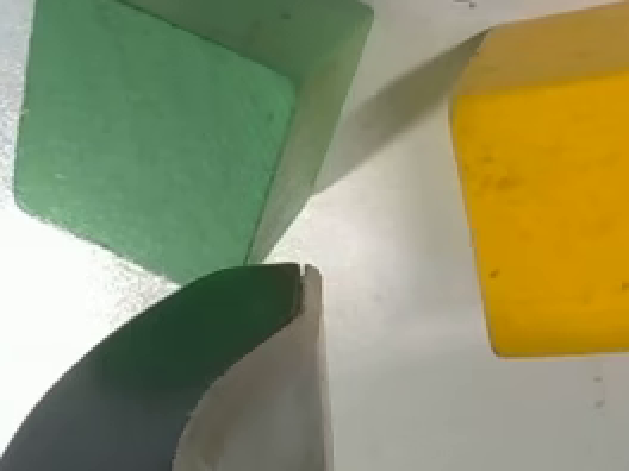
the spot at pixel (623,379) / the spot at pixel (136,63) distance (centimetres): 11
further back: the spot at pixel (623,379) or the spot at pixel (206,231): spot at pixel (623,379)
nearer to lens (the spot at pixel (218,343) / the spot at pixel (136,63)): spot at pixel (218,343)
the spot at pixel (163,22) depth from viewpoint (centimetres): 13
range to the spot at pixel (320,241) (centimetres): 18
distance from camera to the spot at pixel (589,77) (centimetres): 11
